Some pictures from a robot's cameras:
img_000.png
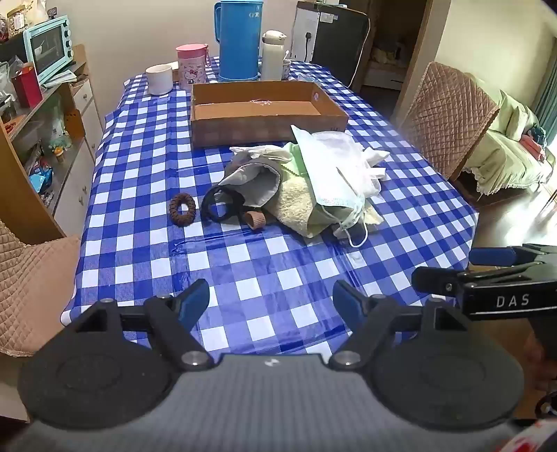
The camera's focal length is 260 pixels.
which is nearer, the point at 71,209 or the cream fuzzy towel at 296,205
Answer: the cream fuzzy towel at 296,205
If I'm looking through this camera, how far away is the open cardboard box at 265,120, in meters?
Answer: 0.493 m
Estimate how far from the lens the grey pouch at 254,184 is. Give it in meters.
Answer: 0.374 m
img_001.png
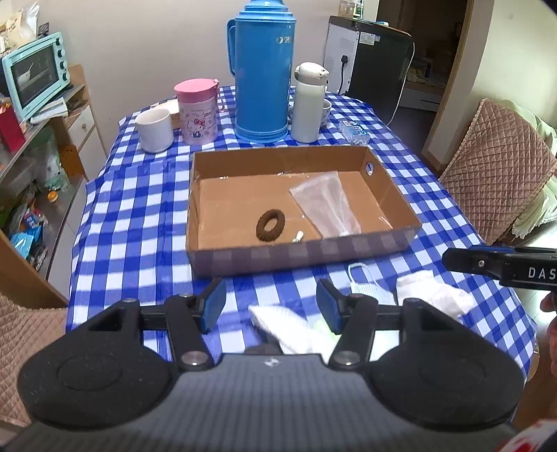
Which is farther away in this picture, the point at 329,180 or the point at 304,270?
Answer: the point at 329,180
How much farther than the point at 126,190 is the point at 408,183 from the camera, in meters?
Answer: 0.071 m
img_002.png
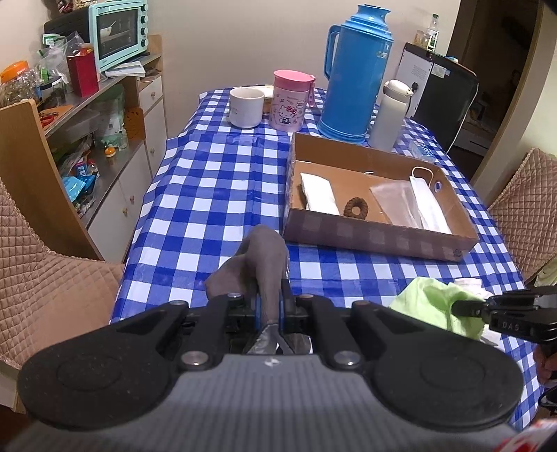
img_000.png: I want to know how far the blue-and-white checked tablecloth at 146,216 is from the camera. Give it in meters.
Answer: 0.383 m
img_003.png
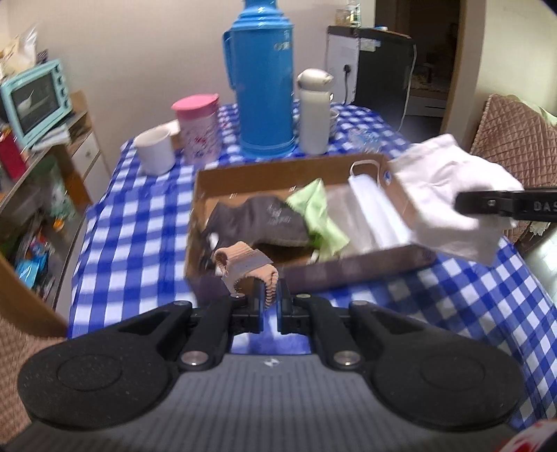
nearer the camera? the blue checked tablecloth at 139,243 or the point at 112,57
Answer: the blue checked tablecloth at 139,243
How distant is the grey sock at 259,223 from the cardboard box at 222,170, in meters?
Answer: 0.138 m
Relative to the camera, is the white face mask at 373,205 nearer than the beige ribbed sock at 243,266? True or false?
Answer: false
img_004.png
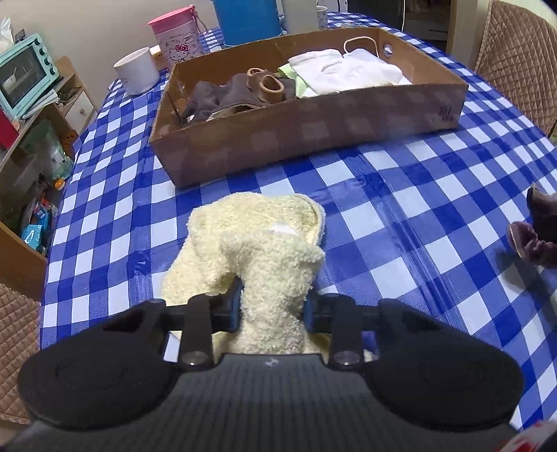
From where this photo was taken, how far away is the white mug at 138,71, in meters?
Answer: 0.403 m
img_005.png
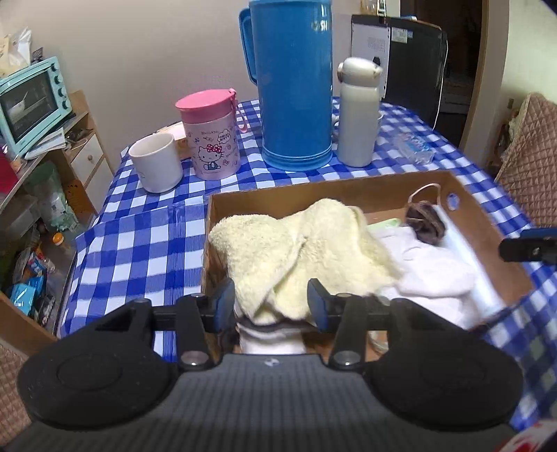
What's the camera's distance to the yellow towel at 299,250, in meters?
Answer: 0.234 m
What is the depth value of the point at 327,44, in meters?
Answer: 0.318 m
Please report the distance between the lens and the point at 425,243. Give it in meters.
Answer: 0.254 m
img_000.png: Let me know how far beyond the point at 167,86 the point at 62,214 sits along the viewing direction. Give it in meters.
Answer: 0.129 m
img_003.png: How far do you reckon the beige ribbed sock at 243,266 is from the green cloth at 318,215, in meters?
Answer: 0.217 m
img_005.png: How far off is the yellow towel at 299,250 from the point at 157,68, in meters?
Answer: 1.056 m
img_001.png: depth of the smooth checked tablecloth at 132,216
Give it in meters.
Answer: 0.414 m
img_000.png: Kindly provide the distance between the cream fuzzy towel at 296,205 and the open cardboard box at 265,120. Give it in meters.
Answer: 0.222 m
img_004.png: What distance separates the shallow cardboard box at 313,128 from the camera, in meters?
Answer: 0.225 m
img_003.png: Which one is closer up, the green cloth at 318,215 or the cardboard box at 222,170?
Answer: the green cloth
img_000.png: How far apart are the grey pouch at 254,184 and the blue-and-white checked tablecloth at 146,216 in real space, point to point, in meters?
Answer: 0.181 m
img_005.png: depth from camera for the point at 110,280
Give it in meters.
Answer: 0.296 m
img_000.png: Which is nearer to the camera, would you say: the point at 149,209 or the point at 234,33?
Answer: the point at 149,209
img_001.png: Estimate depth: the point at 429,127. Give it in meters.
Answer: 2.622 m
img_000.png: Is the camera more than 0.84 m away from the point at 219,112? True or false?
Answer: false
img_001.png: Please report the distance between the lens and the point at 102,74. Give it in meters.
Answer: 0.925 m
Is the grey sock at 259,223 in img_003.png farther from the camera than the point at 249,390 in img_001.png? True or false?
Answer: true
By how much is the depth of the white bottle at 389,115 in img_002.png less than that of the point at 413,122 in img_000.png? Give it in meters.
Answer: 0.579 m
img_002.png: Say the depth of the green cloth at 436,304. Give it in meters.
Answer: 0.269 m
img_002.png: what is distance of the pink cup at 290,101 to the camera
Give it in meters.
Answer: 0.554 m
